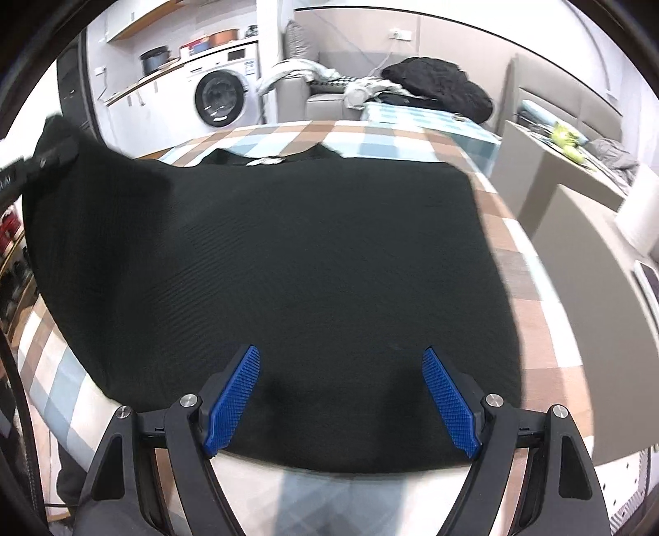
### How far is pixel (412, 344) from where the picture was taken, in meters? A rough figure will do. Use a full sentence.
The estimated depth of pixel (412, 344) from the camera is 0.13 m.

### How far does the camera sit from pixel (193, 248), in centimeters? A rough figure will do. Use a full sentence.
The estimated depth of pixel (193, 248) from the camera is 18 cm.

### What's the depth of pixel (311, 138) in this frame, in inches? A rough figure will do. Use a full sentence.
From the lens, pixel (311, 138) is about 17 in away.

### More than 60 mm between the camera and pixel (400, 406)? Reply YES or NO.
YES

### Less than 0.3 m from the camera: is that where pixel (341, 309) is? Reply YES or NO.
YES

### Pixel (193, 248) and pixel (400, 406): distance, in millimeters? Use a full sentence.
Pixel (400, 406) lies at a distance from pixel (193, 248) of about 189 mm.

